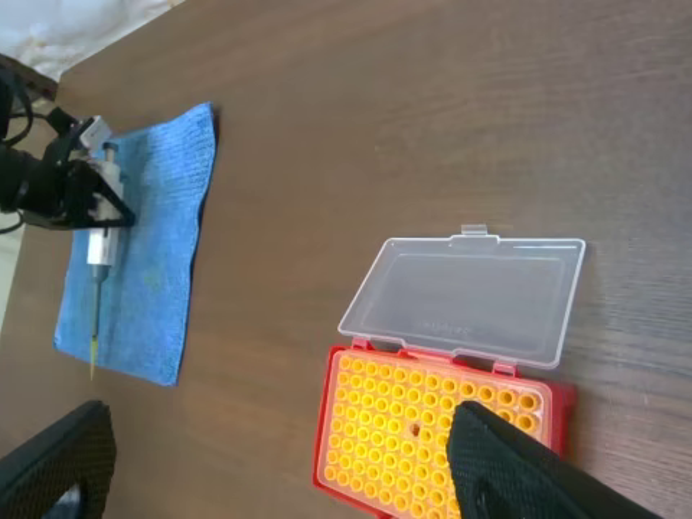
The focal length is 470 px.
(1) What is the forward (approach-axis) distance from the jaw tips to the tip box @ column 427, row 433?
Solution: 4 inches
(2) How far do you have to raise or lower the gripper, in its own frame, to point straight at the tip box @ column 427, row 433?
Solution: Down by 5 inches
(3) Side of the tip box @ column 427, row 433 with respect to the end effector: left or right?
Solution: Right
